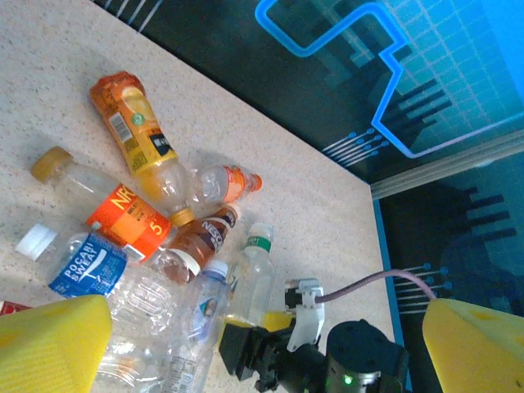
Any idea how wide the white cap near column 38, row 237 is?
roughly 0.020m
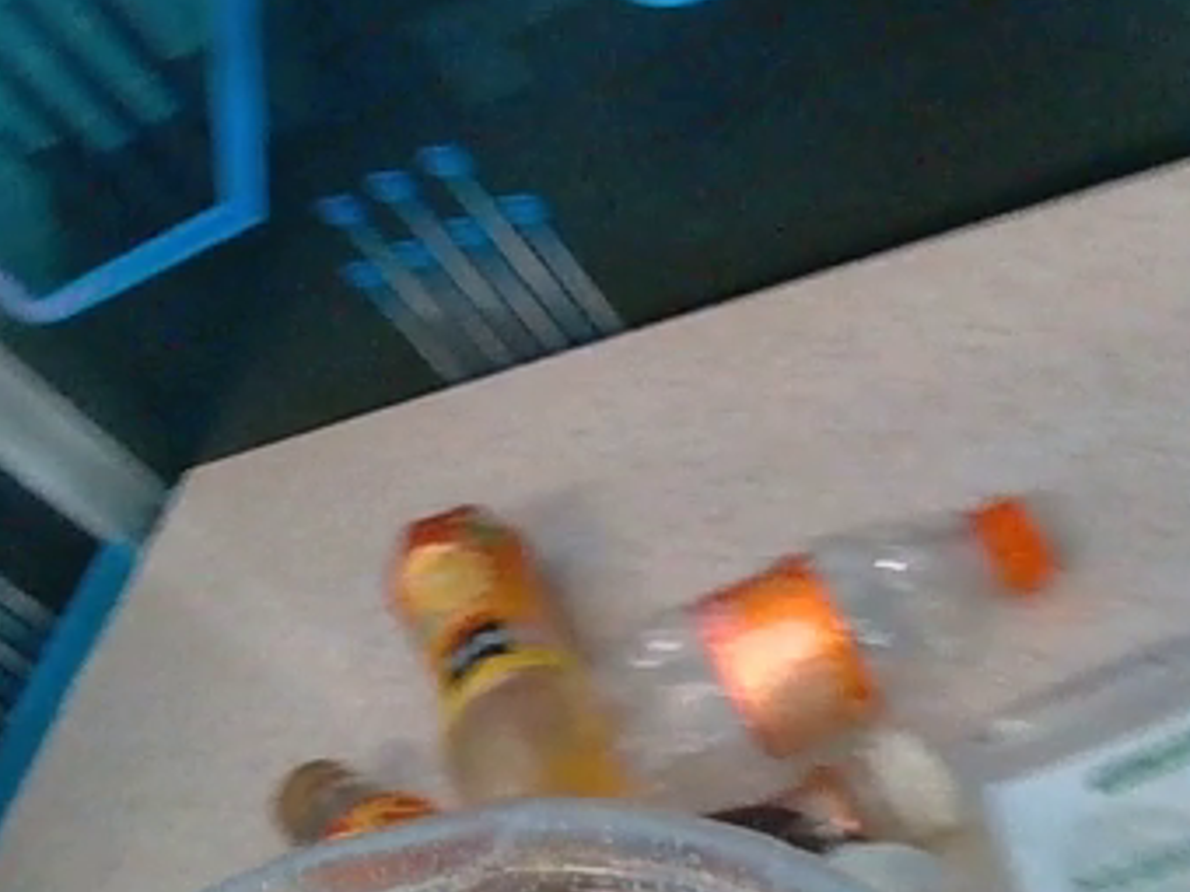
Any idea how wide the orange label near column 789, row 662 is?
roughly 0.043m
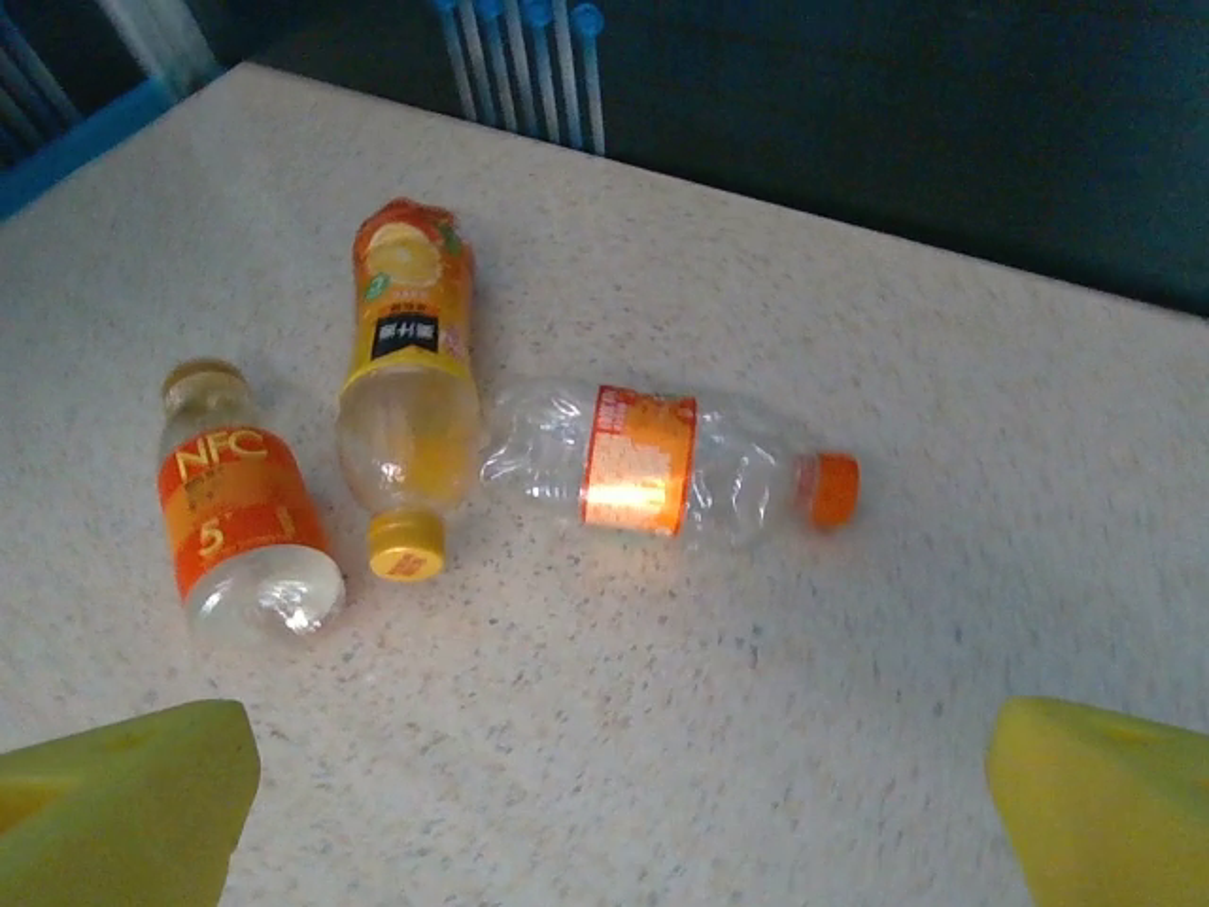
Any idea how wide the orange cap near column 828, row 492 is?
roughly 0.023m
